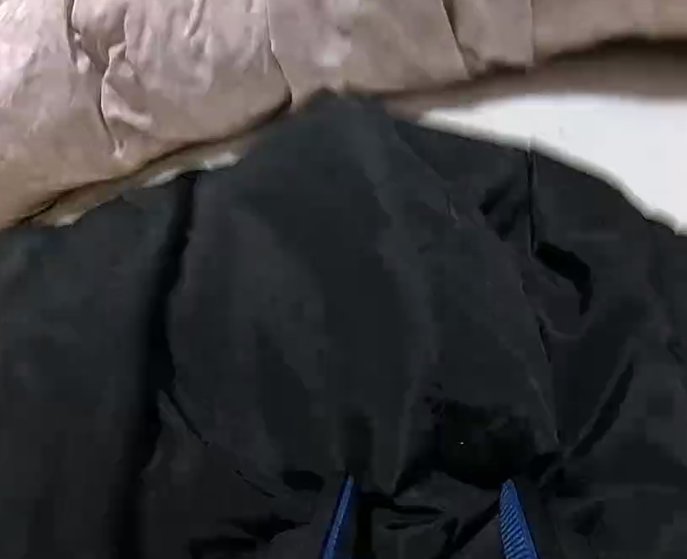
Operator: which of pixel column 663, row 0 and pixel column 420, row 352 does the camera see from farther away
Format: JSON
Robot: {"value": "pixel column 663, row 0"}
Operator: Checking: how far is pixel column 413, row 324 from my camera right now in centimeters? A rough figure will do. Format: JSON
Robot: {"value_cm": 12}
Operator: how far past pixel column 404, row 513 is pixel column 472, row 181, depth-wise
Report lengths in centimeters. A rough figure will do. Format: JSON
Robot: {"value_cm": 4}
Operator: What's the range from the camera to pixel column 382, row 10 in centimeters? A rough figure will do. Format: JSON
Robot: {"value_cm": 29}
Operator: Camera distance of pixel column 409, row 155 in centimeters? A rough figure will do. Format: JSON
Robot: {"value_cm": 16}
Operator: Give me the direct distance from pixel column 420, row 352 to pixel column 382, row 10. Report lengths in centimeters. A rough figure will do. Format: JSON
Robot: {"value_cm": 25}
